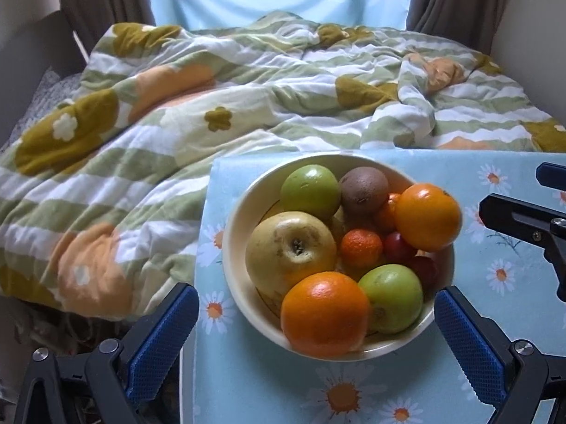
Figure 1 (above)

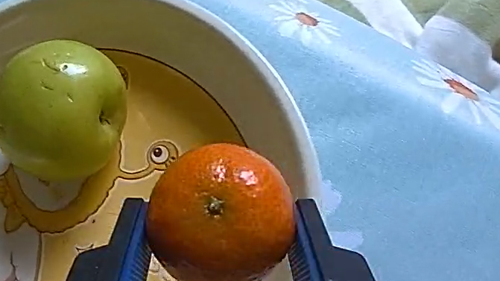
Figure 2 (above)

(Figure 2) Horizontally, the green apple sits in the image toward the left.
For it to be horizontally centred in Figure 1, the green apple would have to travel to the left.
